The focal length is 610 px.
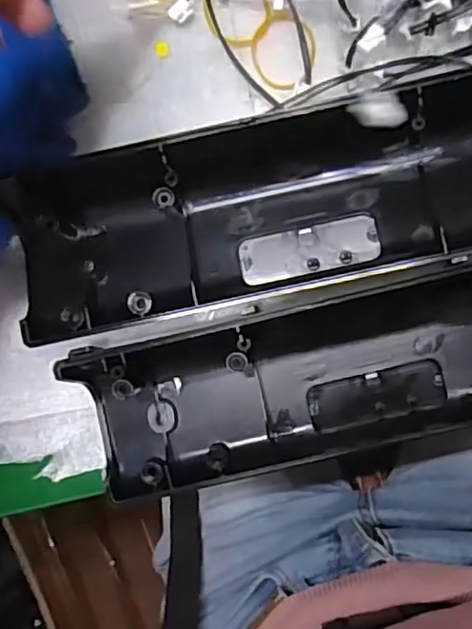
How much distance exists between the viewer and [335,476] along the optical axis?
1.683 feet

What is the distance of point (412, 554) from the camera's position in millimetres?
393

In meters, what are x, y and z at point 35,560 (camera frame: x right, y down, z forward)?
(-0.180, 0.227, 0.572)

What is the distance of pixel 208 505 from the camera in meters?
0.49

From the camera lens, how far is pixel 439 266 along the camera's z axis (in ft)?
0.81

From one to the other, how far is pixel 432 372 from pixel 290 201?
98 mm

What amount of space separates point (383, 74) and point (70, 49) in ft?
0.45

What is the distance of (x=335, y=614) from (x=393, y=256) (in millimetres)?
236

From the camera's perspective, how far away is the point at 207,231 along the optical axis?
0.28 m

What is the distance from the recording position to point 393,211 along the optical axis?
10.39 inches

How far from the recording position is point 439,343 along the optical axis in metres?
0.26

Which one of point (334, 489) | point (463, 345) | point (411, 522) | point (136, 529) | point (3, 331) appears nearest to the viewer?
point (463, 345)

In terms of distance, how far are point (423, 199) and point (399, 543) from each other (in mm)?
255

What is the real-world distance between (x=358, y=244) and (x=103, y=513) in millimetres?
550

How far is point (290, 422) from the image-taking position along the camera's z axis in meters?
0.27

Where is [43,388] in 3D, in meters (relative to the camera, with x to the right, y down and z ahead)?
(-0.086, 0.035, 0.291)

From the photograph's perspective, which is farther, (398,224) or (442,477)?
(442,477)

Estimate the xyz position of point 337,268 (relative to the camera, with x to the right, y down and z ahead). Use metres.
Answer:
(0.046, -0.019, 0.269)

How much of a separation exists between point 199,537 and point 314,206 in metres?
0.32

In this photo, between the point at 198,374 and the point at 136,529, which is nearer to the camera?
the point at 198,374

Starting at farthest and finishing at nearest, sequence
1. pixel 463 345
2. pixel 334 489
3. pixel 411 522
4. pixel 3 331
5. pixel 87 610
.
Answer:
pixel 87 610 > pixel 334 489 > pixel 411 522 > pixel 3 331 > pixel 463 345

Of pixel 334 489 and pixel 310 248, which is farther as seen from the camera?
pixel 334 489

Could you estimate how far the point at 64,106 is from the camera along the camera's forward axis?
11.34 inches
